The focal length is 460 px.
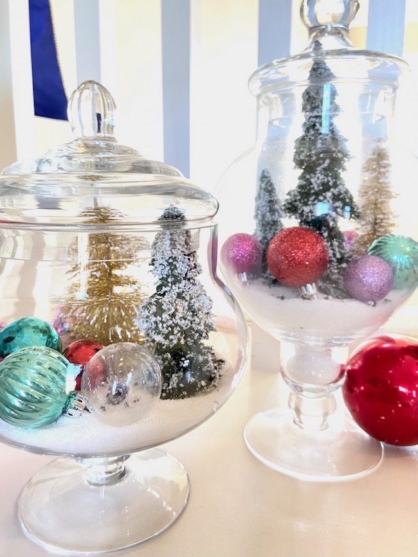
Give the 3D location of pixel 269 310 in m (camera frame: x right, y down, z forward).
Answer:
(0.06, 0.03, 0.44)

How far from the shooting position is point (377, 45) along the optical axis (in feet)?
1.93

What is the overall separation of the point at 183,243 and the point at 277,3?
43 centimetres

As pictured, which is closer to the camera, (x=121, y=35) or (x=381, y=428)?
(x=381, y=428)

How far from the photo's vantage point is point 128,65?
2.90ft

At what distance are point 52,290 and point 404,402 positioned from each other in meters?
0.34

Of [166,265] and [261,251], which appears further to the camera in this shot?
[261,251]

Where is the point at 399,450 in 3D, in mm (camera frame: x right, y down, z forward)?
(196, 177, 479)

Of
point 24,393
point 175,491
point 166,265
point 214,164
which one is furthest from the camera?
point 214,164

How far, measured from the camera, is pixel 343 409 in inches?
22.7

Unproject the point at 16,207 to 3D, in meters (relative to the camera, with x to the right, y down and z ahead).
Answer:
(-0.13, -0.05, 0.32)

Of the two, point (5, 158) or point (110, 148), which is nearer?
point (110, 148)

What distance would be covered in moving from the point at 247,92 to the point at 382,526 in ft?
2.48

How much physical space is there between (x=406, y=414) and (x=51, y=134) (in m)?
0.69

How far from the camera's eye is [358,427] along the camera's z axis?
0.52m

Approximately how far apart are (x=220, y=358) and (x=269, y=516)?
138 mm

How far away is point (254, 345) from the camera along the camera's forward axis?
0.68m

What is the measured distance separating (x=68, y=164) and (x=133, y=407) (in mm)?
187

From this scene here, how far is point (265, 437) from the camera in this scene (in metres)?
0.50

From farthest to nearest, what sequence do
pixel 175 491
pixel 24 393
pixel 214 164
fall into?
pixel 214 164
pixel 175 491
pixel 24 393

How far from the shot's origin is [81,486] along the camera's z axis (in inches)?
15.9

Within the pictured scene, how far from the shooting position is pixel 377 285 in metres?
0.40

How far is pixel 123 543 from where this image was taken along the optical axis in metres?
0.34
